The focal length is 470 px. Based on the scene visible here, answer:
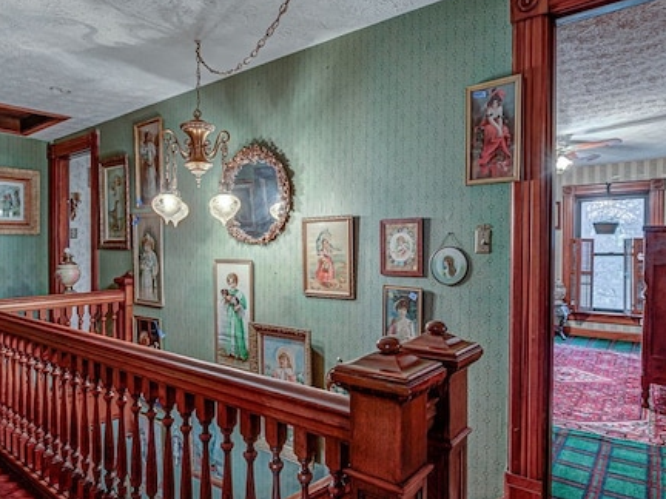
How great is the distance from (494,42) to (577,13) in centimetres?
36

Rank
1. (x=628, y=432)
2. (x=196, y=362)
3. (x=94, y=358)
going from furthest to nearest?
(x=628, y=432), (x=94, y=358), (x=196, y=362)

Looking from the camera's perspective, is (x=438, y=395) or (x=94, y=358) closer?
(x=438, y=395)

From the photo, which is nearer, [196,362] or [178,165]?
[196,362]

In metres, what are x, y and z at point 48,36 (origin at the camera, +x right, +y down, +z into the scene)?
(-1.79, -1.34, 2.87)

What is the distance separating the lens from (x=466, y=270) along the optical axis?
8.27ft

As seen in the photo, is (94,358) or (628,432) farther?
(628,432)

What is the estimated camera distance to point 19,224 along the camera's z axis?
5.20 meters

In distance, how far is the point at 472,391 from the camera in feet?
8.13

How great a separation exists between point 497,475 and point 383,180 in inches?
67.2

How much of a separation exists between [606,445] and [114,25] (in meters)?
3.94

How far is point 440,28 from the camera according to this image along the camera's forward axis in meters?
2.61

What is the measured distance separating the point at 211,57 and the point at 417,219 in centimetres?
188

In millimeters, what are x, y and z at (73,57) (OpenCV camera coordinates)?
(-1832, -1351, 3219)

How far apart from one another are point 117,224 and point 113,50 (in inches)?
82.3

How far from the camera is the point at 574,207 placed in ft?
24.0

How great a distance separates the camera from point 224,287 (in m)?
3.79

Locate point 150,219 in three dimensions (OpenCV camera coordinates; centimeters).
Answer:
(-176, -29, 440)

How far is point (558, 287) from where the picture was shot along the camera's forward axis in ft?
23.1

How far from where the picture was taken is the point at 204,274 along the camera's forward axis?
13.1 ft

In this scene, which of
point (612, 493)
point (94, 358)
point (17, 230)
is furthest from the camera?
point (17, 230)

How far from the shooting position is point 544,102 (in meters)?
2.24

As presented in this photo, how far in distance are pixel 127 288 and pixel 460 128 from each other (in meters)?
3.25
